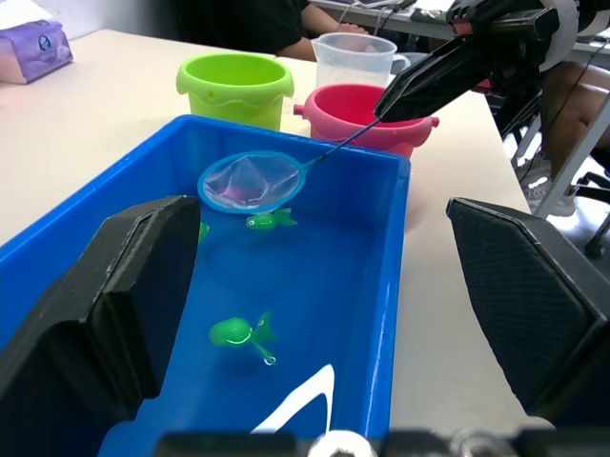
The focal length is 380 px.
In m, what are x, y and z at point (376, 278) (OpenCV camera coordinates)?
(0.040, 0.027, 0.206)

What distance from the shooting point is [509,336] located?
0.240 feet

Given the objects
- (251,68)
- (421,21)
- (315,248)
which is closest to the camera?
(315,248)

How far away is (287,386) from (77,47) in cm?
76.3

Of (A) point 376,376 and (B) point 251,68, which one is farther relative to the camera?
(B) point 251,68

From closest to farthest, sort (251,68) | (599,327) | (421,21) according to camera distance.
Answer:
(599,327)
(251,68)
(421,21)

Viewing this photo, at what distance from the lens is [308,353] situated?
8.76 inches

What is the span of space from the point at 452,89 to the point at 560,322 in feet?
0.702

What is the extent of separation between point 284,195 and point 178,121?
0.119 m

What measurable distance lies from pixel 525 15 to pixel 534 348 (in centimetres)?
21.6

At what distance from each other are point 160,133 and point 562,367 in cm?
29.7

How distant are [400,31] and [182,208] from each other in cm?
119.9

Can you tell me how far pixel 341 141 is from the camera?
11.32 inches

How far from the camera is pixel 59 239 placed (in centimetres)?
21.4

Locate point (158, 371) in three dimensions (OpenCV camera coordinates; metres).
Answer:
(-0.027, 0.027, 0.069)

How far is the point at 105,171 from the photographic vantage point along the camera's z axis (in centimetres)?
24.9

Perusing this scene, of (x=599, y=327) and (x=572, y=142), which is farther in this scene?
(x=572, y=142)

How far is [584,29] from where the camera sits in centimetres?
23.3

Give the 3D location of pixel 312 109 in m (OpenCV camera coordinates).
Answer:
(0.007, -0.098, 0.310)

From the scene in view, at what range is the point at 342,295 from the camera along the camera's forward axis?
0.855 feet

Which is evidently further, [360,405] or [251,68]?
[251,68]

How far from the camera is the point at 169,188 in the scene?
1.016 ft

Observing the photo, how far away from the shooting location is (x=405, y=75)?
0.818 feet
